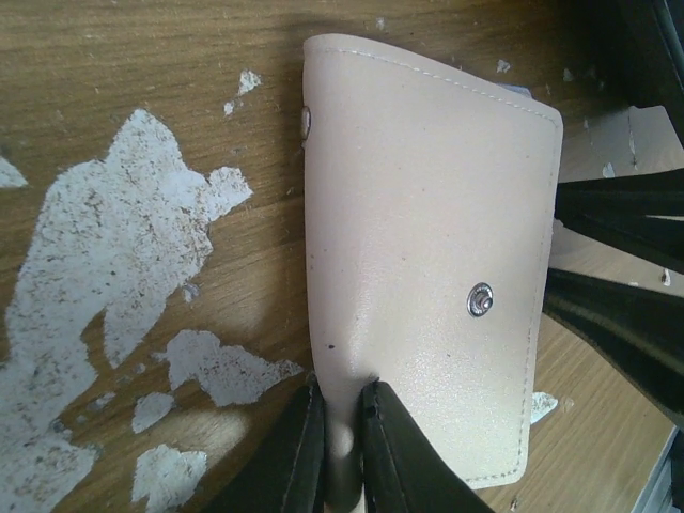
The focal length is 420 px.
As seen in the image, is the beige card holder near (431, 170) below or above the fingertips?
above

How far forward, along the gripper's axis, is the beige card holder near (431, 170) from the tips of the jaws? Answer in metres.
0.021 m

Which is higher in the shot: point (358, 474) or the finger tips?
the finger tips

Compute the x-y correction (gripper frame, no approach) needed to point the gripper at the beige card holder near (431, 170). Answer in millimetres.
right by 19 mm and up by 50 mm

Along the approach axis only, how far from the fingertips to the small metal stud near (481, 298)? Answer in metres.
0.019 m

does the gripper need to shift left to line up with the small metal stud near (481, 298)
no

